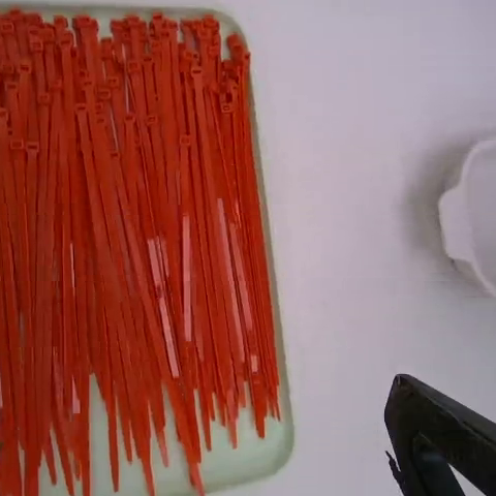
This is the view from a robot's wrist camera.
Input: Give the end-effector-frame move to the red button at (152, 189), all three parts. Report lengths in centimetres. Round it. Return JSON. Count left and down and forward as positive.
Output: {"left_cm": null, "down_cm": null, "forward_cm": null}
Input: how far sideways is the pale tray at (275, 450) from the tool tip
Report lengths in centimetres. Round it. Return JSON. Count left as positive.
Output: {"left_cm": -7}
